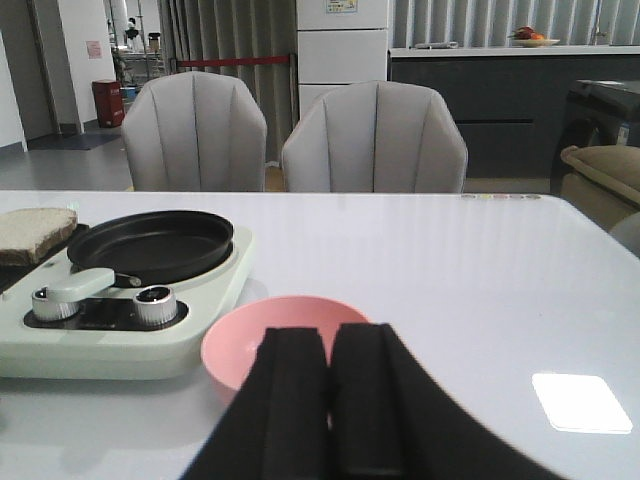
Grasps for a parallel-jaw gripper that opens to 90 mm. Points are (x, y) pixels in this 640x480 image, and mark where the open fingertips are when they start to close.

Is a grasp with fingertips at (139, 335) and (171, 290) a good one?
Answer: Yes

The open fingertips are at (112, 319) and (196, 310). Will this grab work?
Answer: Yes

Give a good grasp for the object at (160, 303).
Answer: [[120, 318], [190, 304]]

